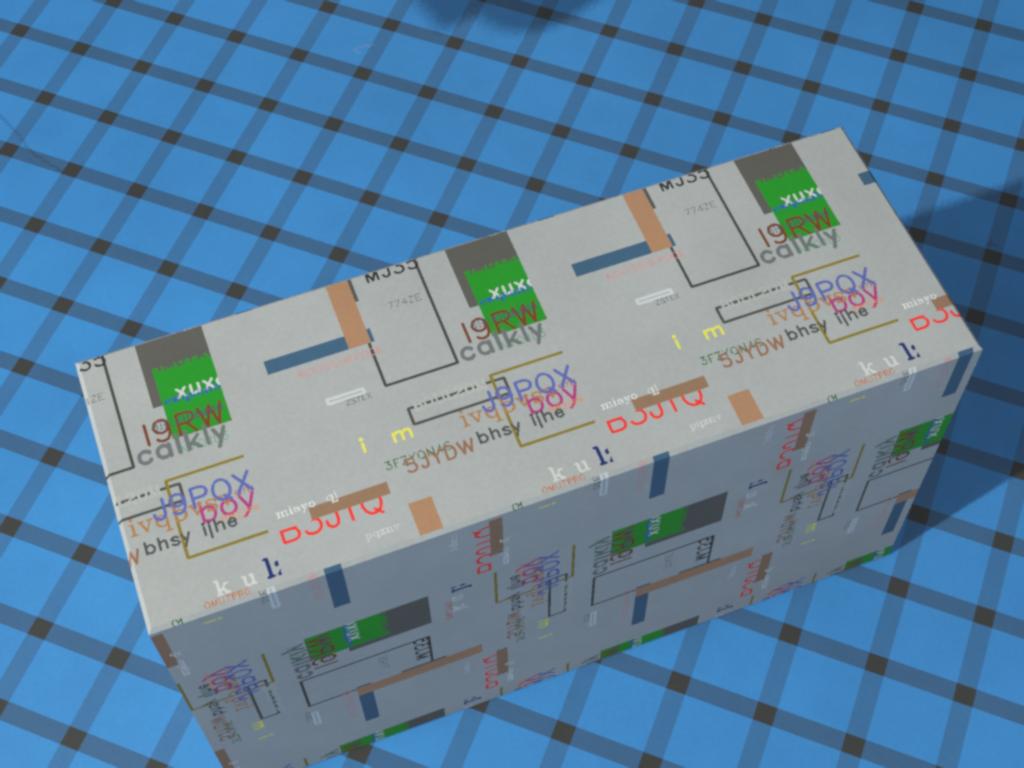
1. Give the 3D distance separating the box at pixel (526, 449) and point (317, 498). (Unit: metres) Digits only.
0.039
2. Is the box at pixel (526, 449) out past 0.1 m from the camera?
yep
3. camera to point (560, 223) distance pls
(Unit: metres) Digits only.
0.314
